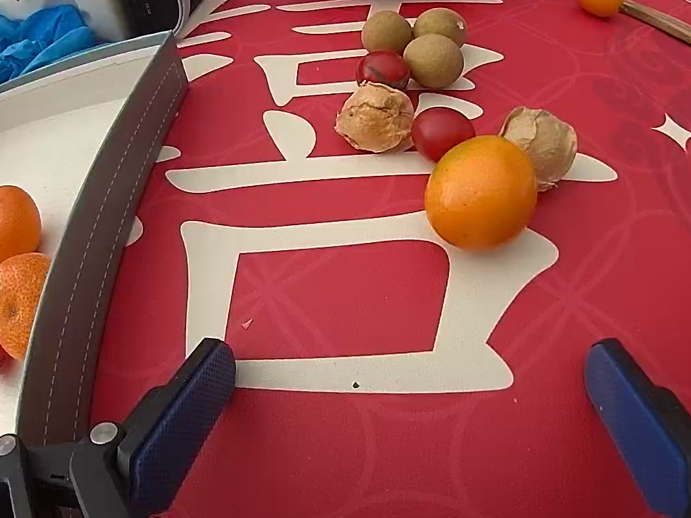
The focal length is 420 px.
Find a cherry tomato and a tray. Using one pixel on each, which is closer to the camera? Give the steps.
Cherry tomato: pixel (439, 128), depth ≈ 14.3 cm
Tray: pixel (74, 131), depth ≈ 17.1 cm
Compare the depths: 14.3 < 17.1
Closer: cherry tomato
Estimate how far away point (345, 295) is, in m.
0.124
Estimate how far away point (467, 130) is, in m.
0.144
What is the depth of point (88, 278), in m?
0.107
